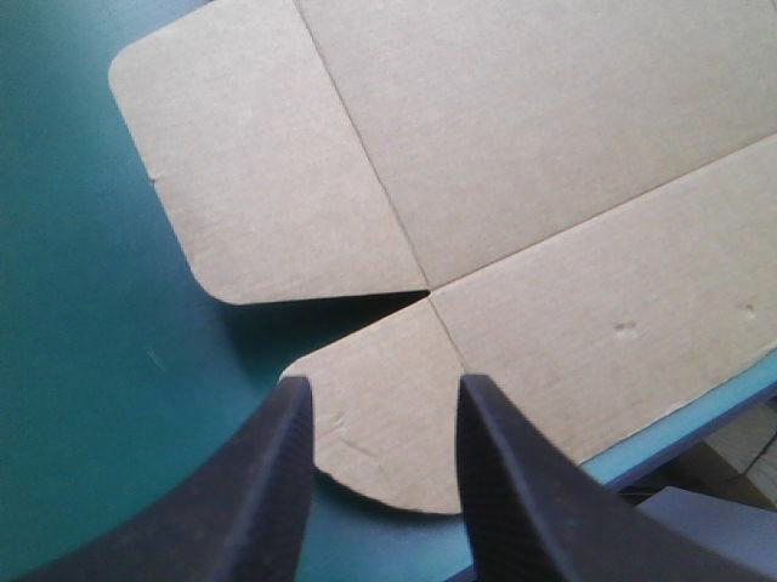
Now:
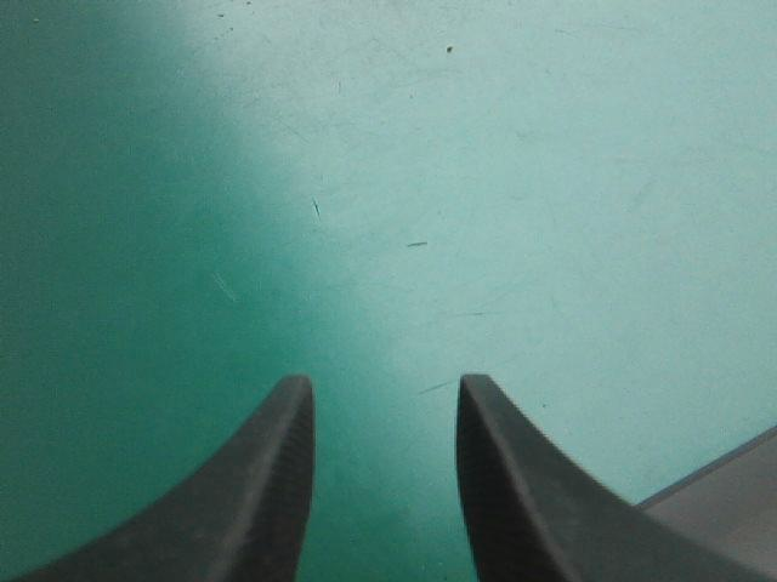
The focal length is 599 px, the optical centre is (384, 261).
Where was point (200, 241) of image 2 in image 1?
[135, 314]
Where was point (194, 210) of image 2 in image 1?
[132, 286]
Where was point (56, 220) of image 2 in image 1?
out of view
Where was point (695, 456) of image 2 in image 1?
hidden
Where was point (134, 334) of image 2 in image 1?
[67, 397]
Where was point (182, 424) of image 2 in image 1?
[108, 480]
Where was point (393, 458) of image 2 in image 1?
hidden
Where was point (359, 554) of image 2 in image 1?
out of view
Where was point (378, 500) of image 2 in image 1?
hidden
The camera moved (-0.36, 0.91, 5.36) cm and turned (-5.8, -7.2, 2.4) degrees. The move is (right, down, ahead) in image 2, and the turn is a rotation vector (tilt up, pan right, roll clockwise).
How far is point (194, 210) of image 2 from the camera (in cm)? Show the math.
Same point in image 1: (132, 286)
Lens distortion: small
With the camera's turn undone = (132, 286) rotated by (5.8, 7.2, -2.4) degrees = (217, 234)
Parallax in y = 234 − 210 = 24 px
Pixels from centre = 234 − 261 = -27 px
Depth = (focal length × move down − pixels from centre × move ahead) / parallax = (599 × 0.91 − (-27) × 5.36) / 24 = (545.09 − (-144.72)) / 24 = 689.81 / 24 = 28.7 cm
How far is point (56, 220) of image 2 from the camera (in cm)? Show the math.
Same point in image 1: out of view, so can't triangulate
Depth ≈ 29.3 cm
